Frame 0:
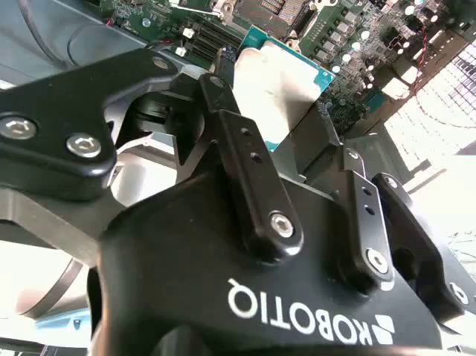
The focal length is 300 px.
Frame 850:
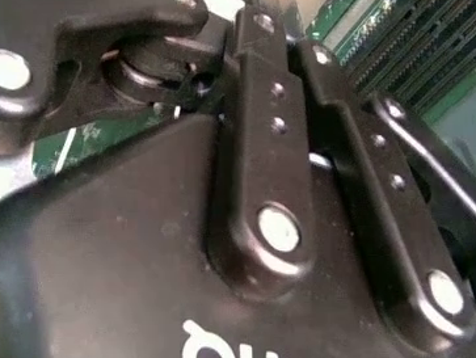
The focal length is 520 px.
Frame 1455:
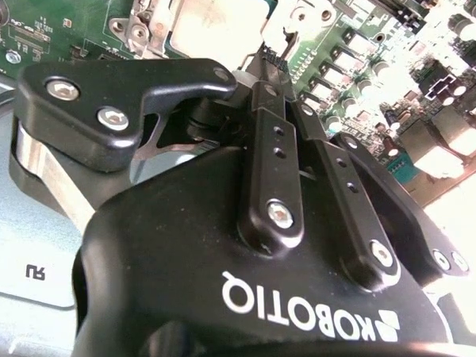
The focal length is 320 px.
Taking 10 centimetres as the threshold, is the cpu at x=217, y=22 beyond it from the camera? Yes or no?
yes
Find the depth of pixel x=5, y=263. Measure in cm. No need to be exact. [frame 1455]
13 centimetres
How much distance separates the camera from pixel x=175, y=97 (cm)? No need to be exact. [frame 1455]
9 centimetres
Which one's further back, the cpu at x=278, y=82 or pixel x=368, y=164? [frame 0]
pixel x=368, y=164
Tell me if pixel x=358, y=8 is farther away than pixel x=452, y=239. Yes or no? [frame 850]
yes
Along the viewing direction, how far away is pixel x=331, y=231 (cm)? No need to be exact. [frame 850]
8 centimetres
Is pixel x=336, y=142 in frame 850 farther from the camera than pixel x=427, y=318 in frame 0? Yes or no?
yes
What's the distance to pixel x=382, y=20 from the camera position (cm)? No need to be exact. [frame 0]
28 centimetres
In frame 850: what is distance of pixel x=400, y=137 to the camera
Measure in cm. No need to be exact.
10 centimetres
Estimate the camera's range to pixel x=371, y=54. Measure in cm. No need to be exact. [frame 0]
30 centimetres
